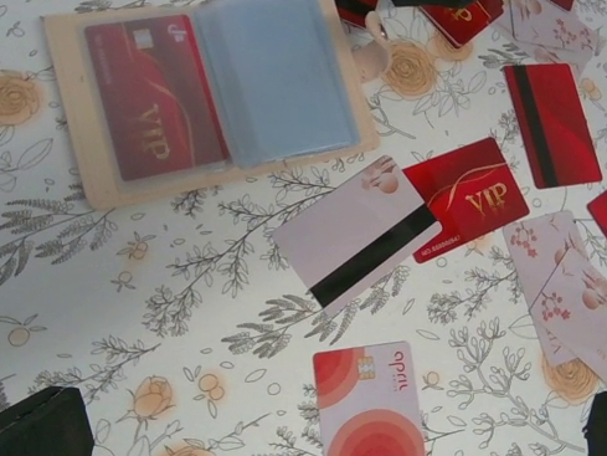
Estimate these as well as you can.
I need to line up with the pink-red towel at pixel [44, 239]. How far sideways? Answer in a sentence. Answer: I can't see the pink-red towel here.
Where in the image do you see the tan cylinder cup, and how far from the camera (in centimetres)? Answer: I don't see any tan cylinder cup in this image.
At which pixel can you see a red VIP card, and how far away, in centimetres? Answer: [152, 95], 27.6 centimetres
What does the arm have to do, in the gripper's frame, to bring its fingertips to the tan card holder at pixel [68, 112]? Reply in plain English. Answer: About 13.4 centimetres to the left, 0.9 centimetres up and 18.9 centimetres forward.
